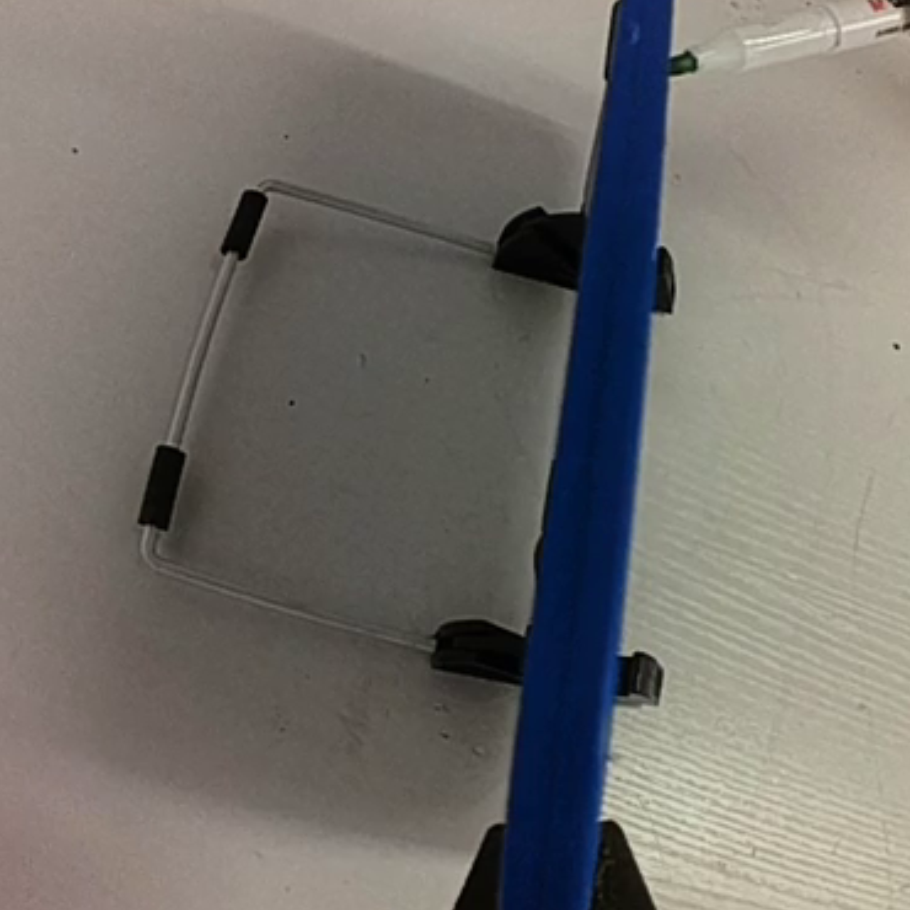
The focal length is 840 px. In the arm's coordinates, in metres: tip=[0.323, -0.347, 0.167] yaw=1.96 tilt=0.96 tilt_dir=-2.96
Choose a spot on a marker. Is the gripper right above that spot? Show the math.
Marker: pixel (874, 15)
Going straight down, the gripper lands at: (420, 834)
Gap right in the picture ≈ 0.048 m
Gap up in the picture ≈ 0.128 m
Picture right, in the arm's axes = (cos(yaw), sin(yaw)) = (cos(1.96), sin(1.96)) = (-0.379, 0.925)
Picture up, in the arm's axes = (-sin(yaw), cos(yaw)) = (-0.925, -0.379)
Move = gap right × picture right + gap up × picture up = 0.048 × (-0.379, 0.925) + 0.128 × (-0.925, -0.379) = (-0.137, -0.004) m
Goal = tip + move = (0.323, -0.347) + (-0.137, -0.004) = (0.186, -0.351) m
Length of the move = √((-0.137)² + (-0.004)²) = 0.137 m
Lined up (within 0.02 m)? 0.137 ≥ 0.02, so no
